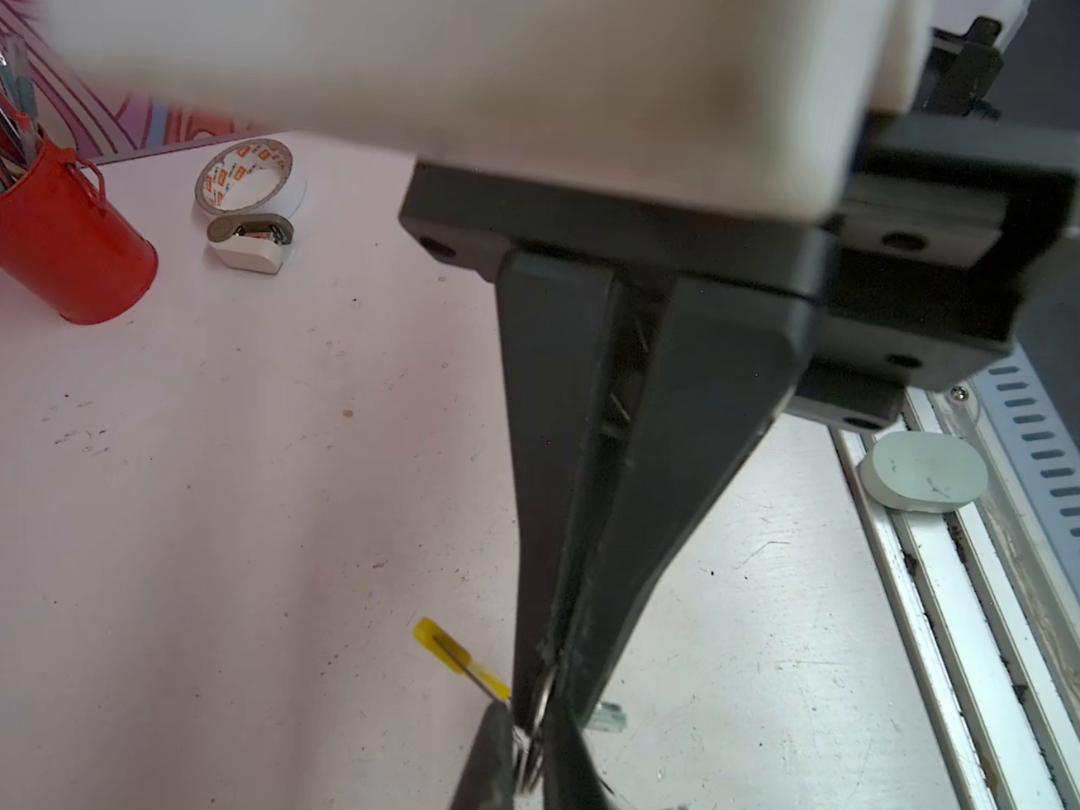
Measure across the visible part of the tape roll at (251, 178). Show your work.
True span: about 9.8 cm
Edge pixels: (198, 177), (303, 177)
Apparent span = 303 - 198 = 105 px
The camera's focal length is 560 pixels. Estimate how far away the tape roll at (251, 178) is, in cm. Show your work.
Depth = focal length * true span / apparent span = 560 * 9.8 / 105 = 52.3 cm
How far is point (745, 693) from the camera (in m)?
0.296
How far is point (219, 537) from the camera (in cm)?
37.3
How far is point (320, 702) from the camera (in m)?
0.320
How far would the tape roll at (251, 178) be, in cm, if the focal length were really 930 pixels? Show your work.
Depth = focal length * true span / apparent span = 930 * 9.8 / 105 = 86.8 cm
